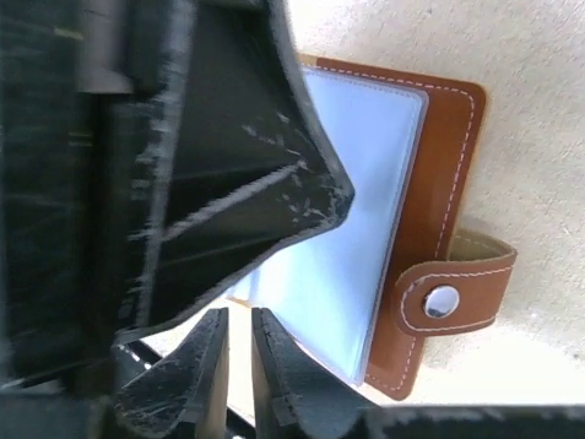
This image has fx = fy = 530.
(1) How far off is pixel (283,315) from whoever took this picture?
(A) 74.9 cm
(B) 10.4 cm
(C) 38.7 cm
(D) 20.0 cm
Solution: D
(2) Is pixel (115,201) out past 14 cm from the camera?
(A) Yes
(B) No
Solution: B
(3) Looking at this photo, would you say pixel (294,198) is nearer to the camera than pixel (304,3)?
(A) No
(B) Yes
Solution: B
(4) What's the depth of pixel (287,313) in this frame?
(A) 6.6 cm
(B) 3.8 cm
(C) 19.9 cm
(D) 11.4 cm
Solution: C
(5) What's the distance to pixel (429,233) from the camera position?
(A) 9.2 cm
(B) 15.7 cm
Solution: B
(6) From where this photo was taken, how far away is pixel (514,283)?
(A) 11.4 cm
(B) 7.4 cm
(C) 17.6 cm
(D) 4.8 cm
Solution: C
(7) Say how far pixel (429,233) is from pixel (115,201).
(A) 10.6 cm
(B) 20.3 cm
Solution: A
